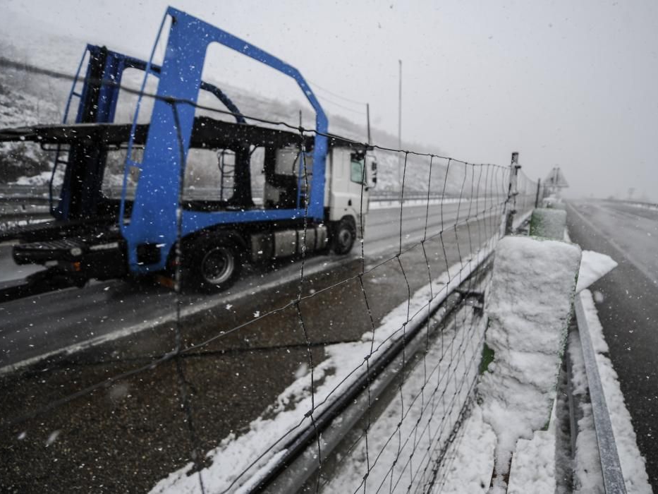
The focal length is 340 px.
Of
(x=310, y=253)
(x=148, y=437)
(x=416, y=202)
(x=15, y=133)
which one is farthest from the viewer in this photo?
(x=416, y=202)

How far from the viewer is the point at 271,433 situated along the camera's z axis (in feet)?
8.16

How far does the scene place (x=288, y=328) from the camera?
415cm

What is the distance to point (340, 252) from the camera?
791cm

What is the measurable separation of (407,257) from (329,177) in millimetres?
2681

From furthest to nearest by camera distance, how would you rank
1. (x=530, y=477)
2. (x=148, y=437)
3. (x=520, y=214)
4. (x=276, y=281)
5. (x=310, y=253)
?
(x=520, y=214)
(x=310, y=253)
(x=276, y=281)
(x=148, y=437)
(x=530, y=477)

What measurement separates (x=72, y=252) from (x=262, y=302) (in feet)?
7.63

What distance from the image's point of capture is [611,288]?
6269 mm

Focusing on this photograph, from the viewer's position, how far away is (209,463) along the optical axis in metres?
2.27

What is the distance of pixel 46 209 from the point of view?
9.97 m

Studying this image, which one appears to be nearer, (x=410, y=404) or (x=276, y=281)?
(x=410, y=404)

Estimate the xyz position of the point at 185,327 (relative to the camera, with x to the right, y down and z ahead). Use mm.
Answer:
(-1711, 957, 4126)

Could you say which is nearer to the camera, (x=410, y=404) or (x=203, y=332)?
(x=410, y=404)

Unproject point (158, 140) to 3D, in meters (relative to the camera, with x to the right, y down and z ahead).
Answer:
(-2.13, -1.33, 4.32)

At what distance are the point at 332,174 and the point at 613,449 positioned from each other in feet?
20.1

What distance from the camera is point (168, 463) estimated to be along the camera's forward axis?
2.29m

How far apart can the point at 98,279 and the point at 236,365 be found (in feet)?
7.75

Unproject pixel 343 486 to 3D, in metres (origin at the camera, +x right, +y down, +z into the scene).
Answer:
(0.09, 1.47, 2.11)

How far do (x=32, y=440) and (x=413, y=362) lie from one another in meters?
3.08

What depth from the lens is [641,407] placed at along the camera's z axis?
117 inches

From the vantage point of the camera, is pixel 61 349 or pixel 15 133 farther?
pixel 15 133

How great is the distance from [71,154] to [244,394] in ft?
15.5

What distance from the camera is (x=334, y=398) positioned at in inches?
100.0
